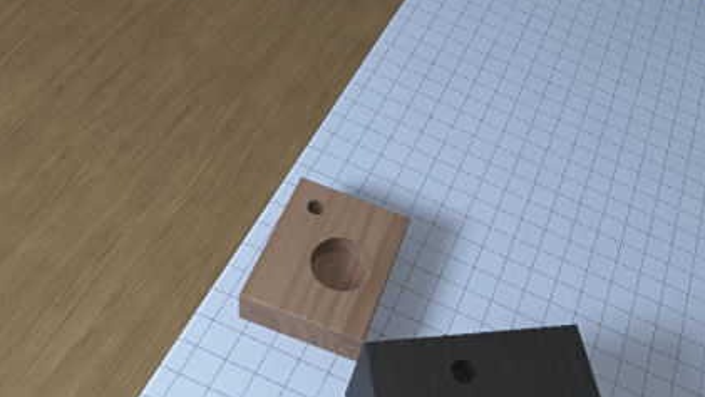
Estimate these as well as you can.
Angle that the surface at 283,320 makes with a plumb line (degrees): 1 deg
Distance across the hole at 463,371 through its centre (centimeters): 0.9 centimeters
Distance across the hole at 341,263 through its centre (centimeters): 2.5 centimeters
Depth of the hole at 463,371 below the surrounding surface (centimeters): 0.9 centimeters
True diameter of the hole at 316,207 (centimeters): 0.8 centimeters
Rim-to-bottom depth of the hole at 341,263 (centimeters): 1.1 centimeters
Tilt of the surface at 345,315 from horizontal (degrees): 0 deg
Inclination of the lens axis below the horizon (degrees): 53 deg
